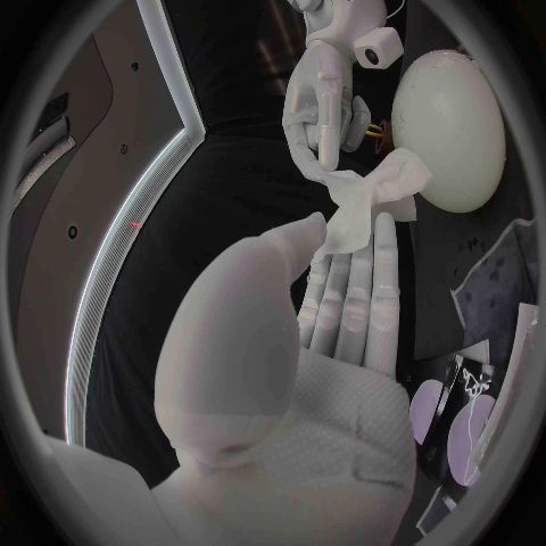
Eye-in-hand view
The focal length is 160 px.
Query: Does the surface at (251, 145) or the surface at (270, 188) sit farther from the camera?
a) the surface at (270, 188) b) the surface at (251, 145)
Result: b) the surface at (251, 145)
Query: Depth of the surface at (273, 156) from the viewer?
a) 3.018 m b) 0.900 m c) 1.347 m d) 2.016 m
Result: b) 0.900 m
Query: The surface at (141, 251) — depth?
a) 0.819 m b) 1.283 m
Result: a) 0.819 m
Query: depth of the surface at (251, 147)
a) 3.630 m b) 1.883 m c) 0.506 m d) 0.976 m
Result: d) 0.976 m
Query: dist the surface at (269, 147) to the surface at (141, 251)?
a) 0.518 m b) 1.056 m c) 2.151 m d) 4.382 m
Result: b) 1.056 m
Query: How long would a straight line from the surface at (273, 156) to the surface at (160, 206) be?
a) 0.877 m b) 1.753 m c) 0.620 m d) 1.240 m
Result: a) 0.877 m
